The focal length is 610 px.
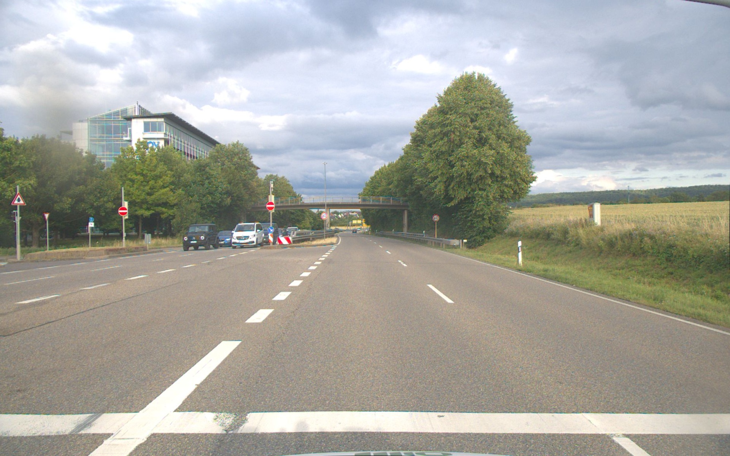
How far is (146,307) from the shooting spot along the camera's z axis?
1168 centimetres

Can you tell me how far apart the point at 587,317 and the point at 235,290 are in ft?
27.2

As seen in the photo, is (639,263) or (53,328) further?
(639,263)

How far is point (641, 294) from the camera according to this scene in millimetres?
14087

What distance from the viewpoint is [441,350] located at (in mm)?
7714

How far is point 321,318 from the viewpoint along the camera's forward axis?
406 inches

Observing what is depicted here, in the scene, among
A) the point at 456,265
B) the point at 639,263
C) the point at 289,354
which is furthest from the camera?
the point at 456,265

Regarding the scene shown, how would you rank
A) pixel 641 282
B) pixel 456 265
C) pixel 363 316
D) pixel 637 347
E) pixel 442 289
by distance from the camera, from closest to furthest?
1. pixel 637 347
2. pixel 363 316
3. pixel 442 289
4. pixel 641 282
5. pixel 456 265

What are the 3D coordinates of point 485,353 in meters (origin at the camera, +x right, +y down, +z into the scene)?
(1.40, 1.51, 7.50)

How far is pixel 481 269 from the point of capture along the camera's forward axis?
22757mm

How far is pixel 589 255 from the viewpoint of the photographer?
88.9 ft

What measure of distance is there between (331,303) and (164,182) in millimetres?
71399

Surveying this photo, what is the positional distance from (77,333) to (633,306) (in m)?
10.1

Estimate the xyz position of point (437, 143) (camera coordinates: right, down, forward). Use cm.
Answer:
(522, -600, 4795)

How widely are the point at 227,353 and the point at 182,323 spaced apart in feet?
8.67

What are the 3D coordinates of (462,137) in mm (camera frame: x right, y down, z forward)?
(7026, -6336, 47031)

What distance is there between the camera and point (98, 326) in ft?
31.3

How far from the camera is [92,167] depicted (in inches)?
2361

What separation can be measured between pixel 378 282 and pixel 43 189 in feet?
156

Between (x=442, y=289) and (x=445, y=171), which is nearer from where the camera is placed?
(x=442, y=289)

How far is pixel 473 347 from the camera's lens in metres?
7.92

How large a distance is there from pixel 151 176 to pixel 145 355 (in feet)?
243
